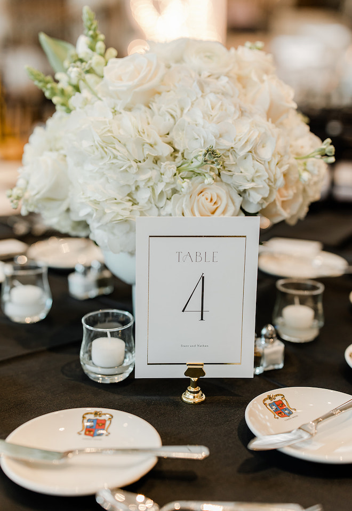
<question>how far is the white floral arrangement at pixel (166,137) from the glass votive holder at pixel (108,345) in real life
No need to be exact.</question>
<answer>around 24 cm</answer>
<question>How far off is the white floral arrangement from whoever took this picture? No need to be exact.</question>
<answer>around 82 cm</answer>
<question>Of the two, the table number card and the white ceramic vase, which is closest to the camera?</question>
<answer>the table number card</answer>
